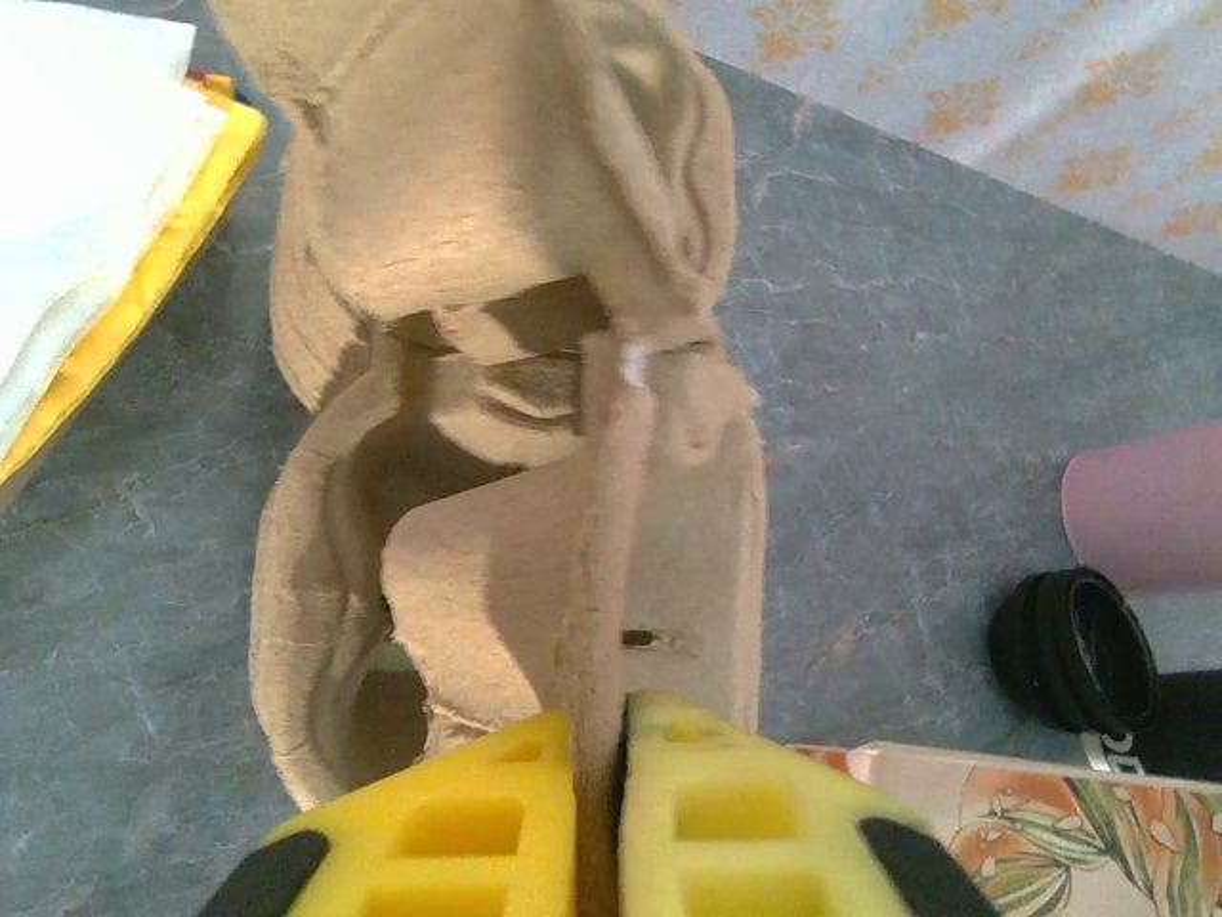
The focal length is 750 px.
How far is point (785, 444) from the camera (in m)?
0.399
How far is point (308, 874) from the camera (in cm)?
5.7
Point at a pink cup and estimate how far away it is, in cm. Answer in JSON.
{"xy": [1138, 501], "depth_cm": 45.7}
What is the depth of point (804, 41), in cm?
44.1
